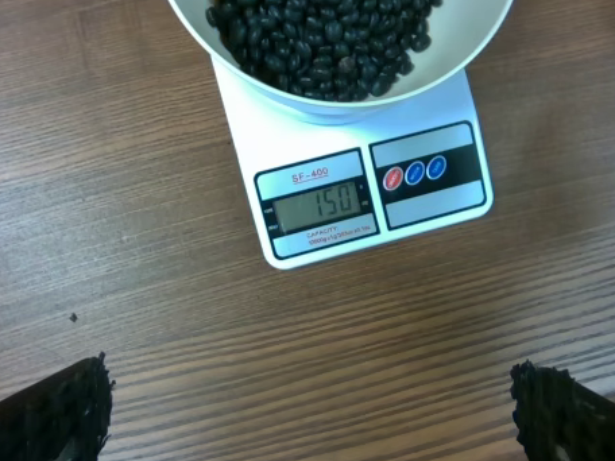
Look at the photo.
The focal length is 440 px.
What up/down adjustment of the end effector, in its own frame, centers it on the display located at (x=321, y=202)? It's 1.2 inches down.
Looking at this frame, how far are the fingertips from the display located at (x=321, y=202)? About 7.2 inches from the display located at (x=321, y=202).
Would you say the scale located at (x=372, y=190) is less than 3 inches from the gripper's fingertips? no
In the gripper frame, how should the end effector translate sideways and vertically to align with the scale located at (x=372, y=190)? It's 1.2 inches right and 1.0 inches down.
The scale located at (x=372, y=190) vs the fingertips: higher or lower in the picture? In the picture, the scale located at (x=372, y=190) appears higher than the fingertips.
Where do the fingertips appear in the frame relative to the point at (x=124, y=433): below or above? The fingertips appear above the point at (x=124, y=433) in the frame.
